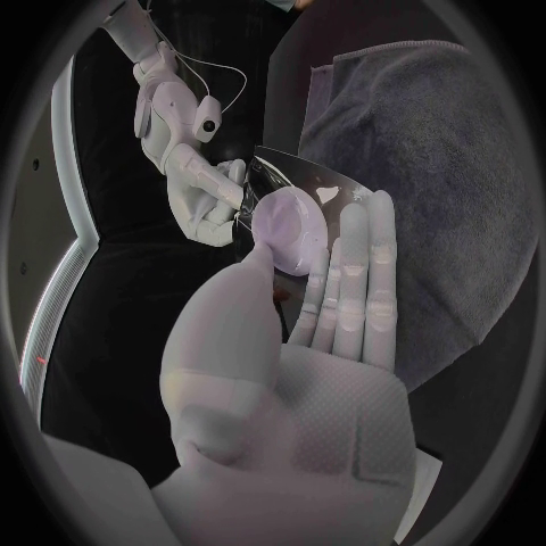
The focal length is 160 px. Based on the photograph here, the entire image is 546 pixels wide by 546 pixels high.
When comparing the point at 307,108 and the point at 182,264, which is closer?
the point at 307,108

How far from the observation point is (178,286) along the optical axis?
2.881ft

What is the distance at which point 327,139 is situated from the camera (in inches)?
6.78

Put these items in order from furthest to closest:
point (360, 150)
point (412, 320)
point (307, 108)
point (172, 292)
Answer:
point (172, 292) → point (307, 108) → point (360, 150) → point (412, 320)

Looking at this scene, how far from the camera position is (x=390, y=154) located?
93mm

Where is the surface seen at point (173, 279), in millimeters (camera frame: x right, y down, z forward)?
(-688, 27, 903)

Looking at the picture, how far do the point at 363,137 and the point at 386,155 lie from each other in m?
0.034

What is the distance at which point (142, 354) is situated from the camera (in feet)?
1.939

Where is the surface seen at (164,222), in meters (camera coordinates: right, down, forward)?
(-1.060, -0.395, 1.211)

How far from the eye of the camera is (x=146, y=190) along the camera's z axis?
0.997 m

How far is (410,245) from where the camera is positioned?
9.1 centimetres

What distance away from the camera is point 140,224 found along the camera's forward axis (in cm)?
113.9

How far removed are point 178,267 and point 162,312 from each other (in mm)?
302

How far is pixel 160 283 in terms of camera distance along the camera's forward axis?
0.872 meters

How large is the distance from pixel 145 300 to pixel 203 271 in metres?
0.432

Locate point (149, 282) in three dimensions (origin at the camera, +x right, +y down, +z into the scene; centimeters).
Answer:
(-88.2, 4.7, 86.5)

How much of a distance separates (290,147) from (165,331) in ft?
2.908

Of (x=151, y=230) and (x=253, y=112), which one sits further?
(x=151, y=230)

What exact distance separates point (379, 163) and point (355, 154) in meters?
0.035

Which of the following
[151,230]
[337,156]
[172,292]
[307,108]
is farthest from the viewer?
[151,230]

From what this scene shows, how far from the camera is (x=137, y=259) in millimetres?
973

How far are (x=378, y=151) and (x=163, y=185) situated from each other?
1516 mm

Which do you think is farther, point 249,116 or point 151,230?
point 151,230
